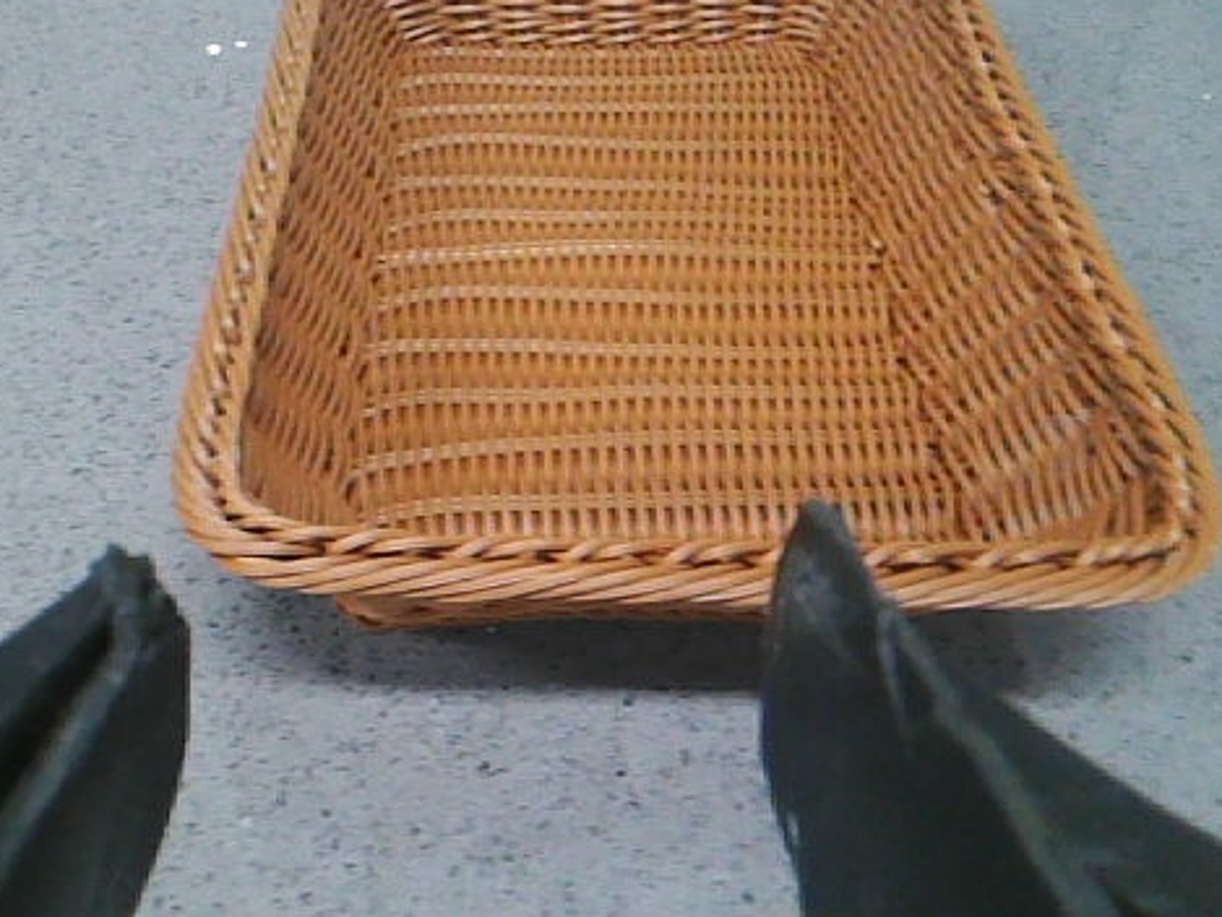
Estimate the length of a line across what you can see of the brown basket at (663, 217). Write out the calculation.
True span ≈ 24.1 cm
Edge pixels: (221, 255), (1094, 232)
Span in pixels = √((1094 − 221)² + (255 − 232)²) = 873 px
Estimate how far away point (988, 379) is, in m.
0.365
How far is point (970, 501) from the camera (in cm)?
35.4
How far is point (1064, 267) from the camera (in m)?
0.351
